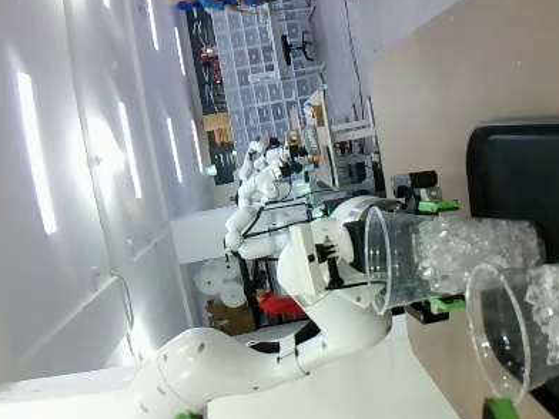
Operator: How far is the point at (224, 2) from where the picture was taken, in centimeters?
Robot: I'd say 418.2 centimeters.
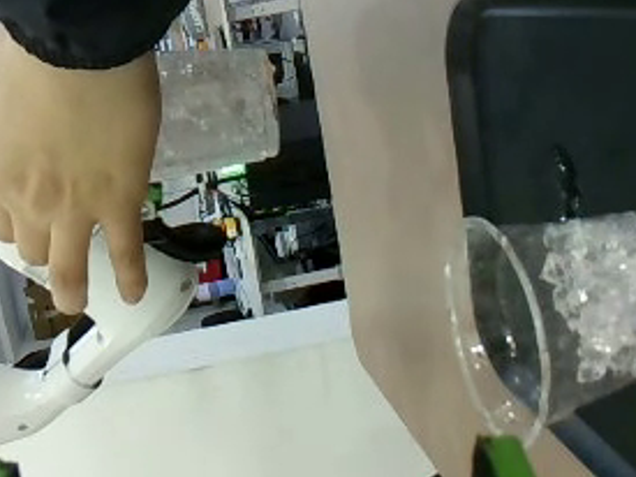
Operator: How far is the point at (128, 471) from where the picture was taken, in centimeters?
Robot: I'd say 191.7 centimeters.
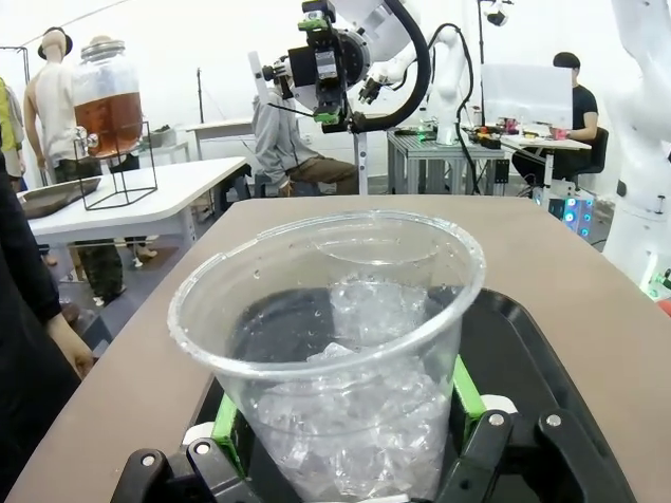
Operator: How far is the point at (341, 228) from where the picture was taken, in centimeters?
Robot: I'd say 15.4 centimeters.
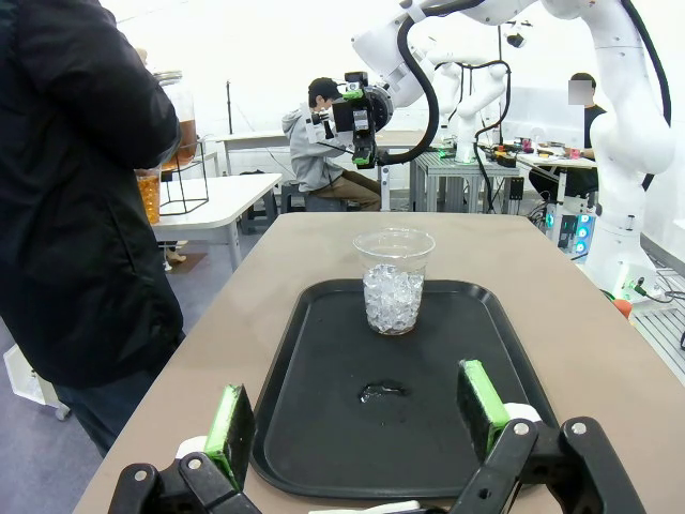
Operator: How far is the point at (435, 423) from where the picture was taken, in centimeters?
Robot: I'd say 32.0 centimeters.
